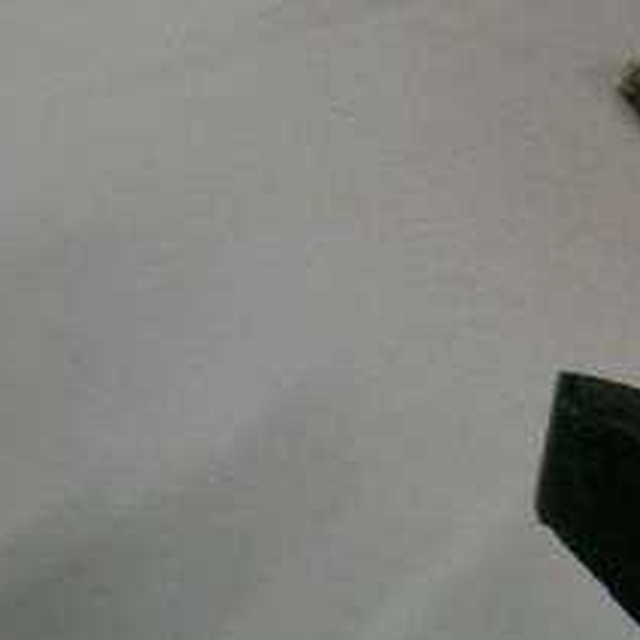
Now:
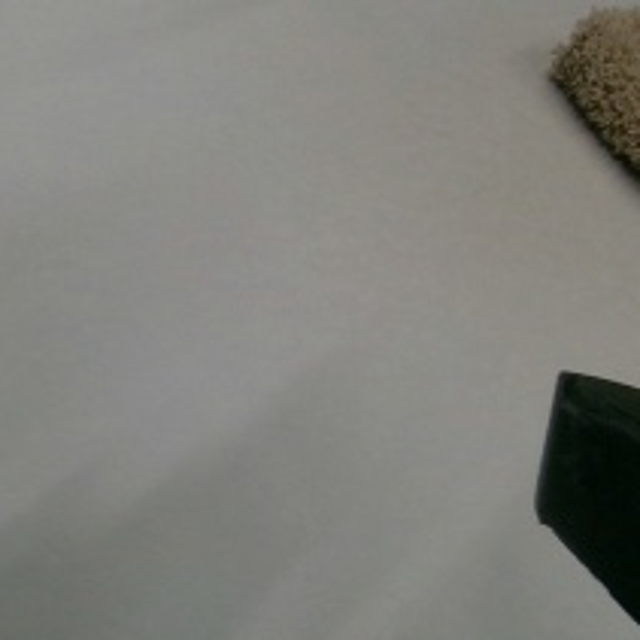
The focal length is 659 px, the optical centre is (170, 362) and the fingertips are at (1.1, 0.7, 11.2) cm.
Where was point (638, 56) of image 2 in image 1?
out of view
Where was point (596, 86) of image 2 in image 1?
out of view
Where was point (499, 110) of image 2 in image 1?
[575, 118]
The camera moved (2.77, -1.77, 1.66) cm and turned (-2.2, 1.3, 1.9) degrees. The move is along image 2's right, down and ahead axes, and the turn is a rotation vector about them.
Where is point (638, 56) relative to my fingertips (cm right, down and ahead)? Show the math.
Same point in image 1: out of view, so can't triangulate
Depth ≈ 21.1 cm
Right of the camera ≈ 15.2 cm
Down from the camera ≈ -10.0 cm
Offset = (right, down, depth) − fingertips = (15.2, -10.0, 21.1) − (1.1, 0.7, 11.2) = (14.1, -10.7, 9.9) cm
Between the fingers? no
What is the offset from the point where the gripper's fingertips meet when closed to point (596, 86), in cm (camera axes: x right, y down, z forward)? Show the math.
Same point in image 1: out of view, so can't triangulate
Depth ≈ 21.4 cm
Right of the camera ≈ 14.0 cm
Down from the camera ≈ -9.1 cm
Offset = (right, down, depth) − fingertips = (14.0, -9.1, 21.4) − (1.1, 0.7, 11.2) = (12.9, -9.8, 10.2) cm
Between the fingers? no
